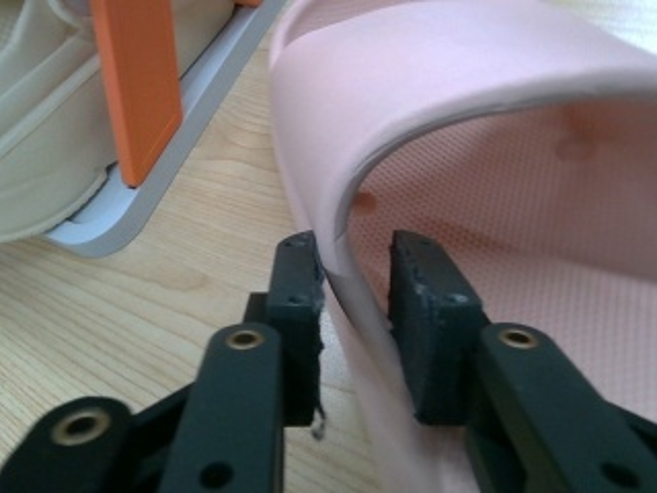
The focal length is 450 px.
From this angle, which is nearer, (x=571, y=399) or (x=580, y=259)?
(x=571, y=399)

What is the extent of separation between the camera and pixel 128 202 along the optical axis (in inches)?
6.95

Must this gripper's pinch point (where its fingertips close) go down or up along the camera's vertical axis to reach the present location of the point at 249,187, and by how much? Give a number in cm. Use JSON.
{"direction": "up", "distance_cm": 3.0}

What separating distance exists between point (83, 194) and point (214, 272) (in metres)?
0.066

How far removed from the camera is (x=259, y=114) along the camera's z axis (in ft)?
0.653

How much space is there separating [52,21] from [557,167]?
17.8 cm

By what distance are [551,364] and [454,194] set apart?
0.099 m

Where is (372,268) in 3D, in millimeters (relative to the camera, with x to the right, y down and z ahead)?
(15, 7, 149)

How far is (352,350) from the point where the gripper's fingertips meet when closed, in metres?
0.030

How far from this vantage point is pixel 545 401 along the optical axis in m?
0.058

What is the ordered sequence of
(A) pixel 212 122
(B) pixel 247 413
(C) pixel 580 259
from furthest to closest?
1. (A) pixel 212 122
2. (C) pixel 580 259
3. (B) pixel 247 413

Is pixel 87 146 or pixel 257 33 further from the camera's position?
pixel 257 33

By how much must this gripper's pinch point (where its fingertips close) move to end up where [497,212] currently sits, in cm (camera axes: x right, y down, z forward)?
(4.8, -1.7, 3.2)

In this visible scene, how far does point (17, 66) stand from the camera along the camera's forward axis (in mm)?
148

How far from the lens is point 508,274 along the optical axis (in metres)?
0.129

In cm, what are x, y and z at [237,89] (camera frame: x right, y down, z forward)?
(-4.3, -7.4, 21.0)

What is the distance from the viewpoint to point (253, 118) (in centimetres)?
19.9

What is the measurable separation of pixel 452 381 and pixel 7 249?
209 millimetres

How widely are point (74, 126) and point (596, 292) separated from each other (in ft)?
0.593

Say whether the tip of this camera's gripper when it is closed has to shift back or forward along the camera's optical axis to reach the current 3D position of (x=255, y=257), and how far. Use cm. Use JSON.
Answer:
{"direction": "forward", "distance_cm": 5.3}

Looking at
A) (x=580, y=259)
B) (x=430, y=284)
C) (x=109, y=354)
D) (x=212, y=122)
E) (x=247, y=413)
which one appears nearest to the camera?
(x=247, y=413)

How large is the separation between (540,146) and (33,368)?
20.1 cm

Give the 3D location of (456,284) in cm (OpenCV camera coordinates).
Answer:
(2.3, 0.7, 8.0)

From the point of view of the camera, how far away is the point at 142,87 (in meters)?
0.165

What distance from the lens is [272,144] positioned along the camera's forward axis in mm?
188

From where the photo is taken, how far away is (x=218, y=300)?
0.529 ft

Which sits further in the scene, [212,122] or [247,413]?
[212,122]
